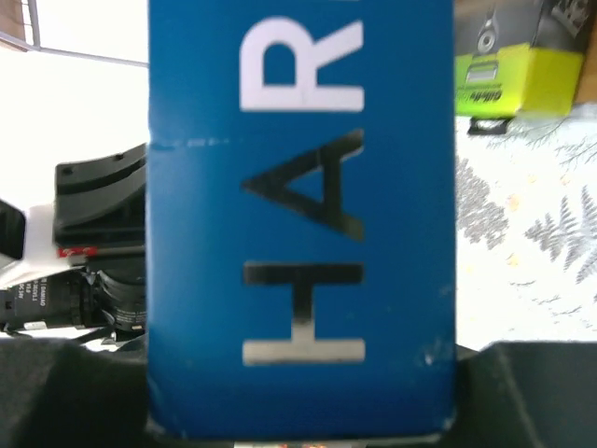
**Question:** Find the real distance, not the image one, between the surface at (556, 38) and the surface at (559, 253). Use centimeters. Format: JSON
**Answer:** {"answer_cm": 17.2}

**Question:** Compare the depth of the surface at (243, 295) and the surface at (524, 49). Which is farther? Format: JSON
**Answer:** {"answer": "surface at (524, 49)"}

**Question:** What's the camera depth reading for the surface at (536, 298) in centimeters? Format: JSON
**Answer:** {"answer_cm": 33.7}

**Question:** What distance is the surface at (485, 191) from the camera at in centimeters? Format: JSON
**Answer:** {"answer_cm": 39.0}

**Question:** Estimate the extra distance from the camera to the surface at (556, 38) compared with the surface at (109, 379). Use centimeters. Format: JSON
**Answer:** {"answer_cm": 22.2}

